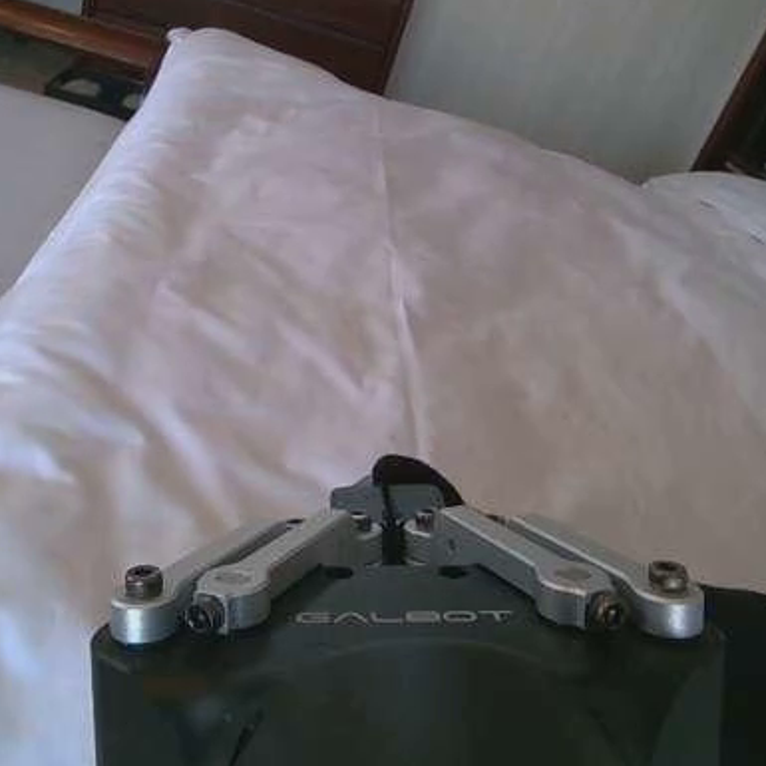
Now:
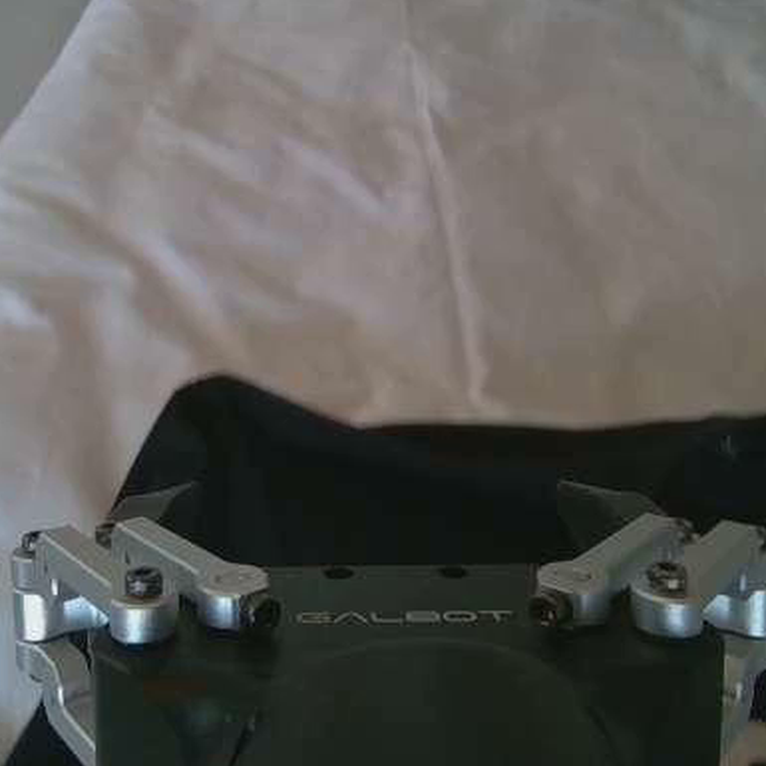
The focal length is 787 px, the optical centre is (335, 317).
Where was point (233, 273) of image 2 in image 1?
[231, 445]
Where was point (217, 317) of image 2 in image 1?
[216, 485]
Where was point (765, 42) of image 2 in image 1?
[694, 262]
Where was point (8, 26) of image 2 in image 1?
[22, 172]
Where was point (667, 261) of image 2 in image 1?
[601, 462]
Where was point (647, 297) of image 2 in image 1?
[583, 494]
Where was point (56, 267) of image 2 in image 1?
[79, 427]
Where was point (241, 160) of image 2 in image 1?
[241, 338]
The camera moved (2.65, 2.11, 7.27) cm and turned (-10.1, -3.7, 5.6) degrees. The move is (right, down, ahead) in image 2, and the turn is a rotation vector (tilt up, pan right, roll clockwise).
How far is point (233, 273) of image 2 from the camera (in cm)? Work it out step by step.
In image 1: (231, 445)
Lens distortion: small
Without the rotation = (231, 445) rotated by (10.1, 3.7, -5.6) degrees = (289, 312)
Parallax in x = 289 - 233 = 56 px
Pixels from centre = 289 - 335 = -46 px
Depth = (focal length · move right - pixels from centre · move ahead) / parallax = (787 · 2.65 - (-46) · 7.27) / 56 = (2085.55 - (-334.42)) / 56 = 2419.97 / 56 = 43.2 cm
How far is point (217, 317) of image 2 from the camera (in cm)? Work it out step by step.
In image 1: (216, 485)
Lens distortion: small
Without the rotation = (216, 485) rotated by (10.1, 3.7, -5.6) degrees = (279, 351)
Parallax in x = 279 - 217 = 62 px
Pixels from centre = 279 - 335 = -56 px
Depth = (focal length · move right - pixels from centre · move ahead) / parallax = (787 · 2.65 - (-56) · 7.27) / 62 = (2085.55 - (-407.12)) / 62 = 2492.67 / 62 = 40.2 cm
